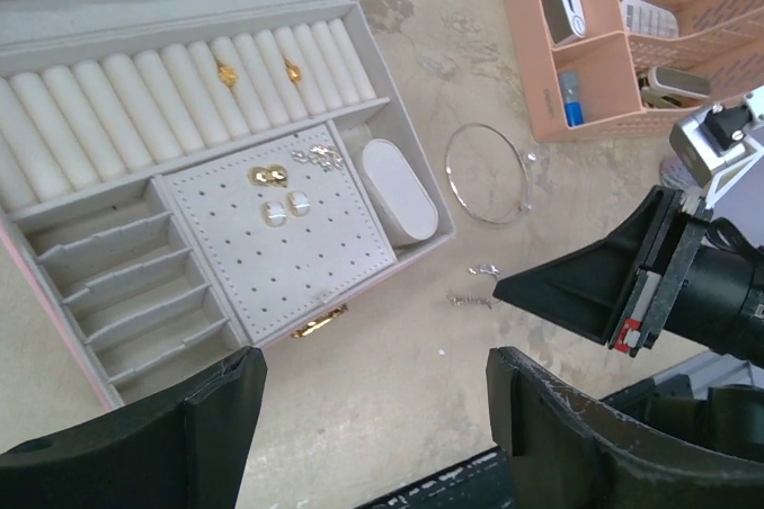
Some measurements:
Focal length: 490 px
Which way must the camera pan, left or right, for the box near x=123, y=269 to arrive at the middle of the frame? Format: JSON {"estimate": "left"}
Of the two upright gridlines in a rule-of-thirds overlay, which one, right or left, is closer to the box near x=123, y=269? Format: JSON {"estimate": "left"}
